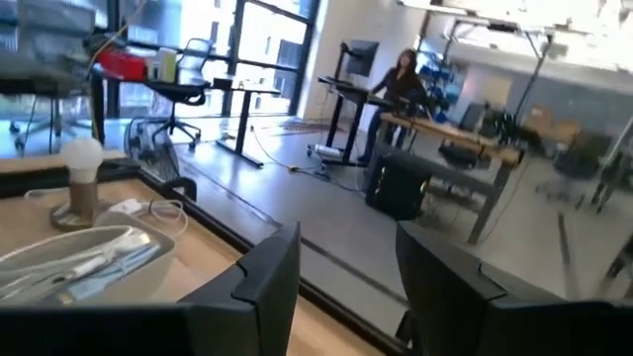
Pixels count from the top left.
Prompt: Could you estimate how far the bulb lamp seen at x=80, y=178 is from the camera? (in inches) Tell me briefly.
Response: In this image, the depth of the bulb lamp seen at x=80, y=178 is roughly 21.0 inches.

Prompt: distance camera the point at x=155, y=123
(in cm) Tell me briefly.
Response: Relative to the camera, the point at x=155, y=123 sits at a depth of 355.6 centimetres.

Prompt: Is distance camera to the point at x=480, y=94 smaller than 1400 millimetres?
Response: No

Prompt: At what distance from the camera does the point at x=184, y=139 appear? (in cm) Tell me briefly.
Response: The distance between the lens and the point at x=184, y=139 is 368.1 centimetres.

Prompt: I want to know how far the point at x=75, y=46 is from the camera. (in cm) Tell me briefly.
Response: In camera coordinates, the point at x=75, y=46 has a depth of 260.3 centimetres.

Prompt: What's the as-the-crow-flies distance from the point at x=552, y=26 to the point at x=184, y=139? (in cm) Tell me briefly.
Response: The real-world distance between the point at x=552, y=26 and the point at x=184, y=139 is approximately 421.5 centimetres.

